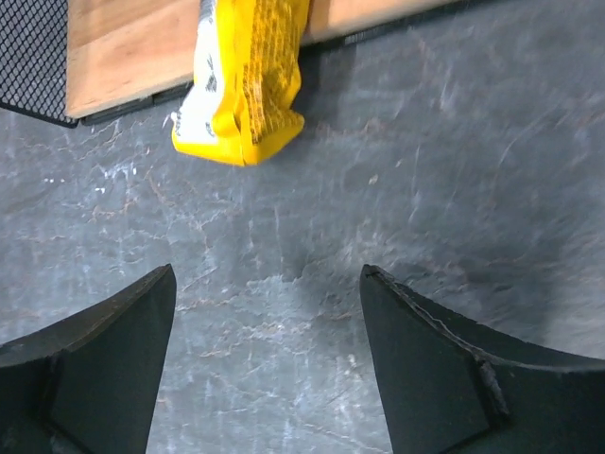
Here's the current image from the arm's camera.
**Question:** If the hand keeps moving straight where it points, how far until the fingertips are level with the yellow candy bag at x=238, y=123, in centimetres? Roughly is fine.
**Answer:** 5 cm

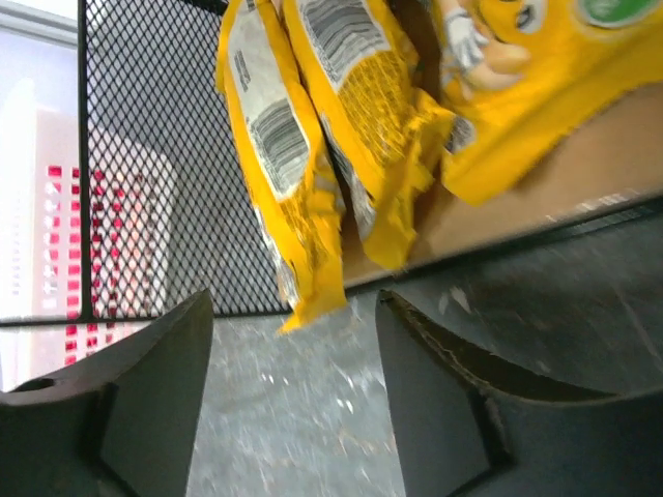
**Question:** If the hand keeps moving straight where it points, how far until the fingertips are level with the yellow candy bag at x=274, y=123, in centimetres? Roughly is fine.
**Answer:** 5 cm

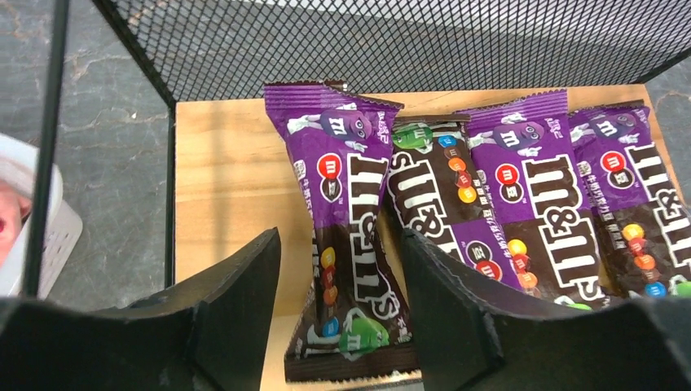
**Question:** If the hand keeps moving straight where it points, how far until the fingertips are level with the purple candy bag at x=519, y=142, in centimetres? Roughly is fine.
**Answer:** 6 cm

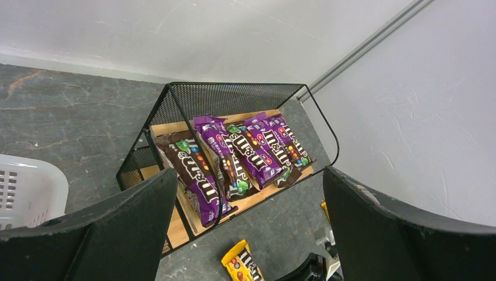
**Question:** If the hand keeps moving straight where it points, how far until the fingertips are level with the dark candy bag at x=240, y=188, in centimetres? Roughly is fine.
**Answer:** 9 cm

